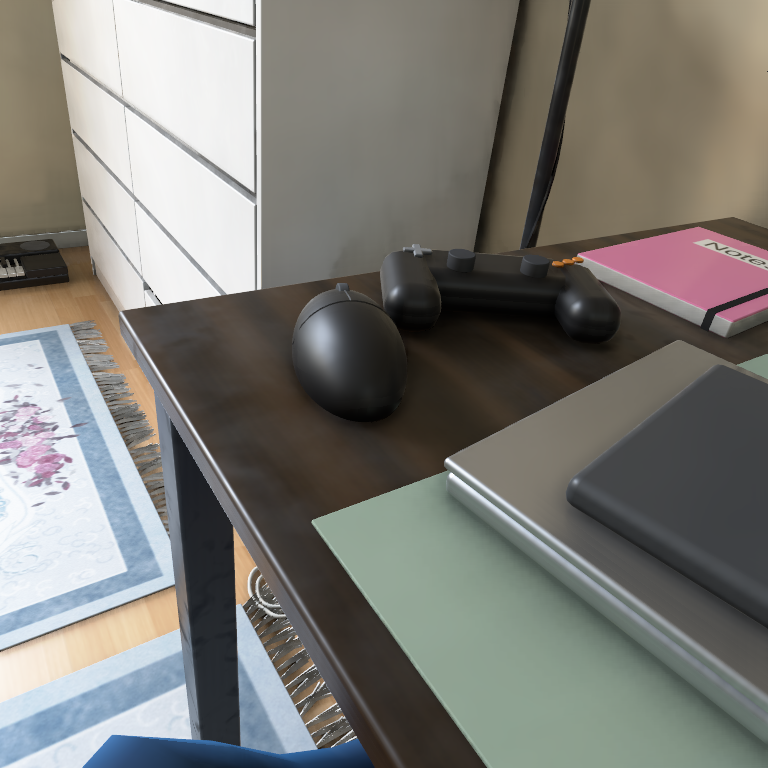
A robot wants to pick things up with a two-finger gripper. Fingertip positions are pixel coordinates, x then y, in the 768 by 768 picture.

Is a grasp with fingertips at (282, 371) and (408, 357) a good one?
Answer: Yes

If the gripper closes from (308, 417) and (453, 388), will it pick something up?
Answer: No

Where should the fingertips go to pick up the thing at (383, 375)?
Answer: [[278, 372], [412, 356]]

